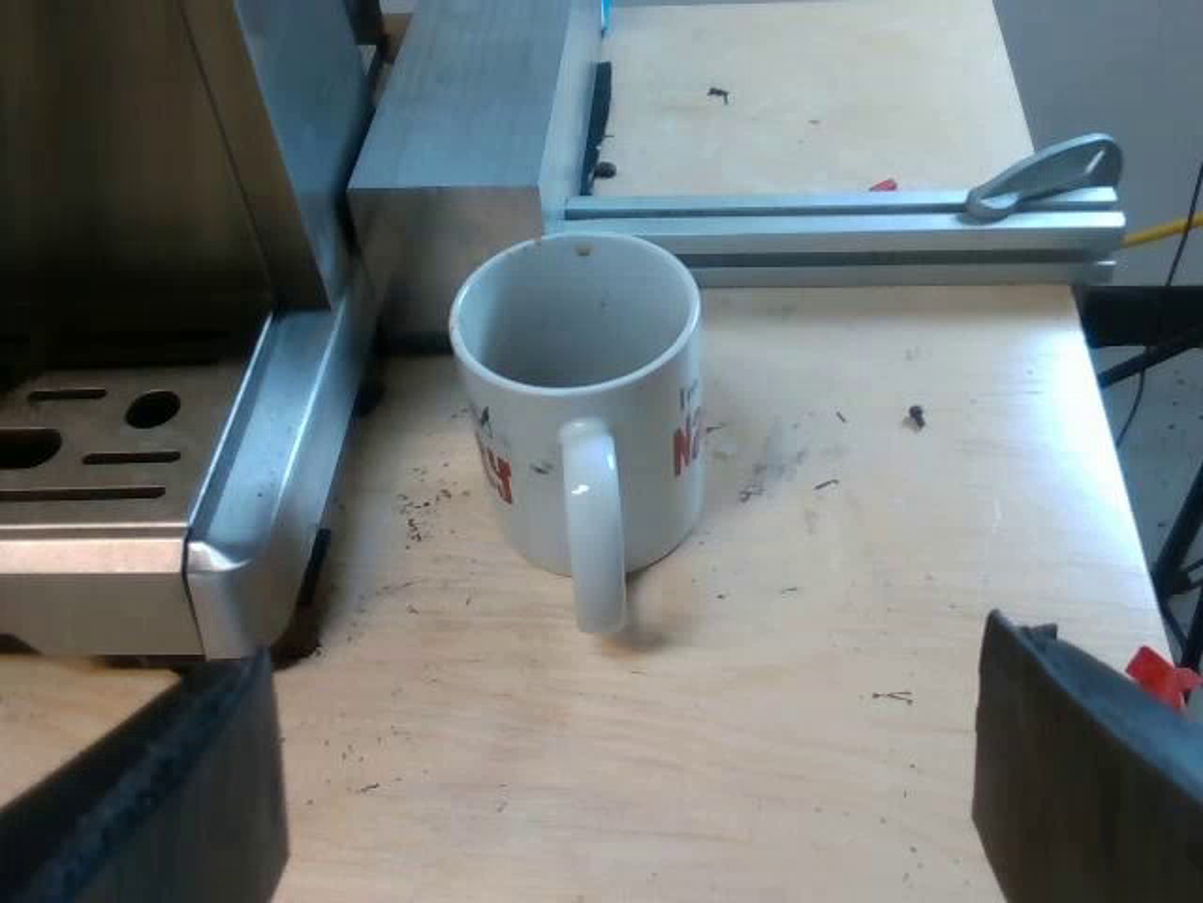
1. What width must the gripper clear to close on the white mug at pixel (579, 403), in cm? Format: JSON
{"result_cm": 7.8}
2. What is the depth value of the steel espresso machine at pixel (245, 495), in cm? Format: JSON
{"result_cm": 38.6}
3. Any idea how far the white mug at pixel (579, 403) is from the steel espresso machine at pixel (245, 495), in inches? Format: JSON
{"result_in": 4.8}
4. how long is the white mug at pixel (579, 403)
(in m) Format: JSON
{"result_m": 0.139}
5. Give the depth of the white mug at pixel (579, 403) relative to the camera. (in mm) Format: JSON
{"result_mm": 354}
